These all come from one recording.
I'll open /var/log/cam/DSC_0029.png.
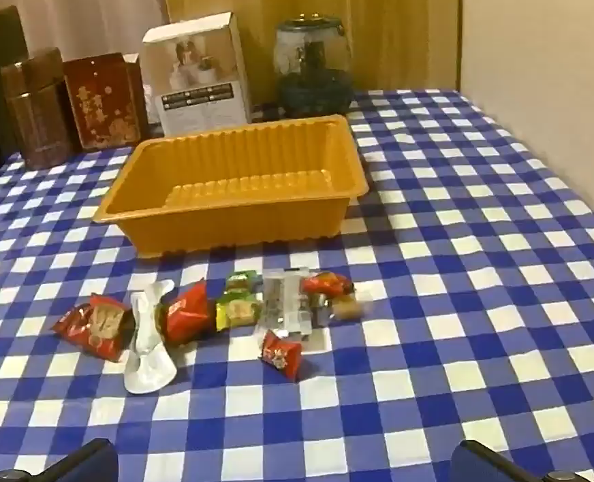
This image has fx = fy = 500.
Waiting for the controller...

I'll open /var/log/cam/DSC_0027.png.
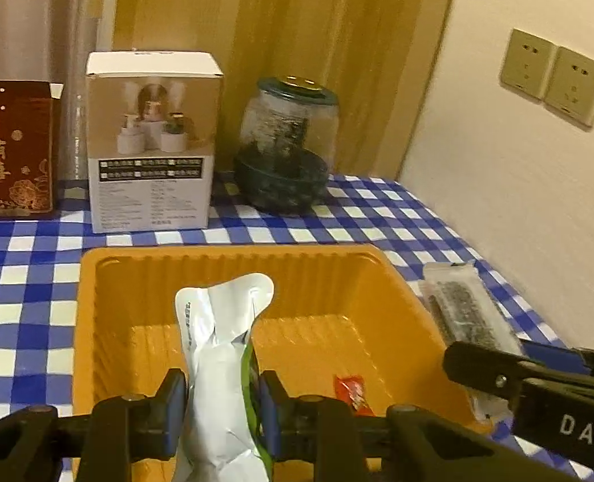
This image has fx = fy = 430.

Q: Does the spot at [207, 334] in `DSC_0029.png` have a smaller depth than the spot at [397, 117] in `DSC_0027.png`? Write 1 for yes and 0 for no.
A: 1
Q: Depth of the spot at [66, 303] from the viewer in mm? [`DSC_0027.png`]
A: about 335mm
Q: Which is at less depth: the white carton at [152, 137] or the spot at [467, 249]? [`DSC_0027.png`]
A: the white carton at [152, 137]
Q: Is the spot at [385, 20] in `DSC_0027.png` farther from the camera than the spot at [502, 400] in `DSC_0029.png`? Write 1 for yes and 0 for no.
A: 1
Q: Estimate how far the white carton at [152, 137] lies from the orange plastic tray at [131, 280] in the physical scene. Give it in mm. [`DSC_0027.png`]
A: about 157mm
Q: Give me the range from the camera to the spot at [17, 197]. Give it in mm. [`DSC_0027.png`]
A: about 394mm
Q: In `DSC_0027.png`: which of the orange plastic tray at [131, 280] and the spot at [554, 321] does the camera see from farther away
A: the spot at [554, 321]
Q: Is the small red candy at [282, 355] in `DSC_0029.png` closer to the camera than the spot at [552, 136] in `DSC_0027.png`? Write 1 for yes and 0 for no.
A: 1
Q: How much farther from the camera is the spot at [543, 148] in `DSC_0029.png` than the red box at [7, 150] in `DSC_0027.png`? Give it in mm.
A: 293mm
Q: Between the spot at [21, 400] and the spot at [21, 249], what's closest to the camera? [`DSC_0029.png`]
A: the spot at [21, 400]
